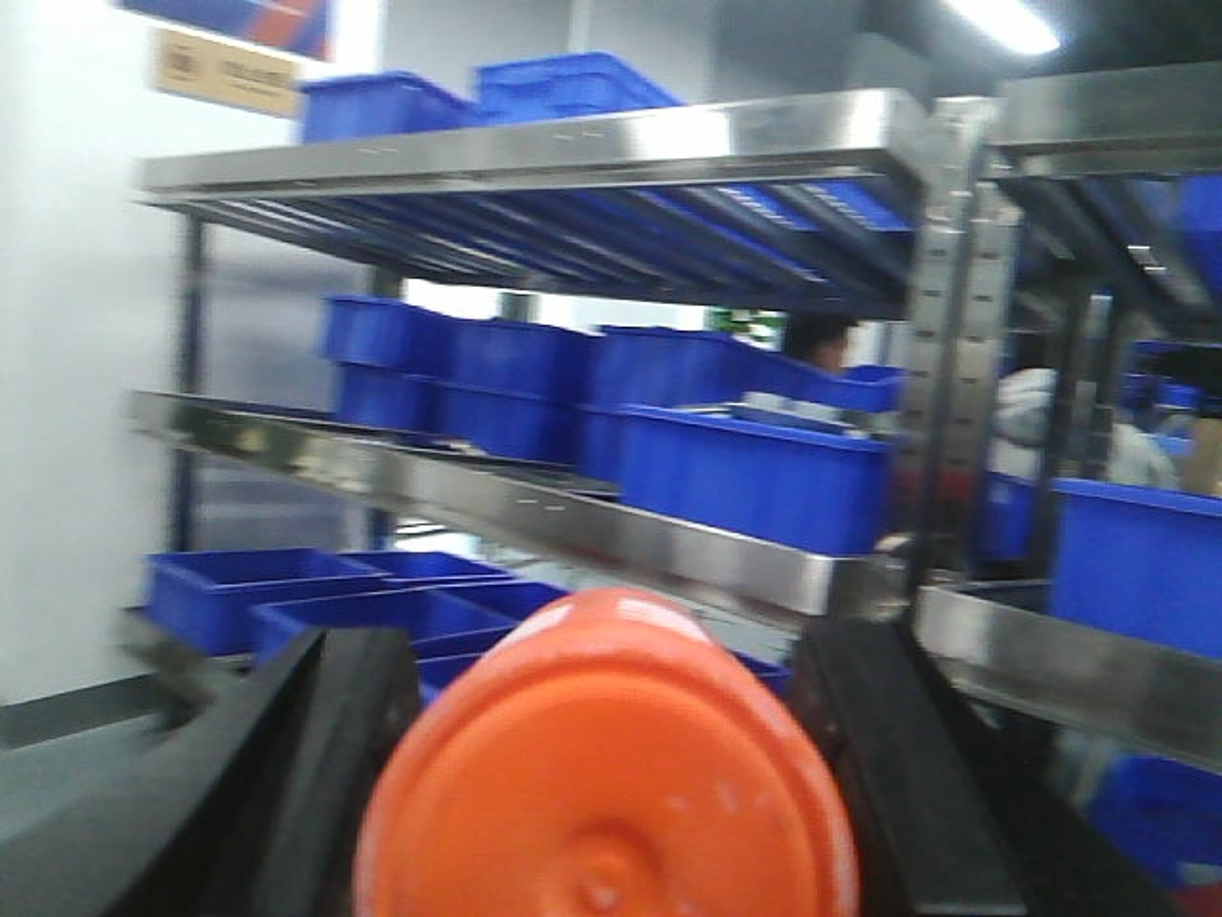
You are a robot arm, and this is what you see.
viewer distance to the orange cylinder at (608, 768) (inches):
3.5
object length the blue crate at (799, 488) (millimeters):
380
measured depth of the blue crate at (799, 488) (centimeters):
124.7
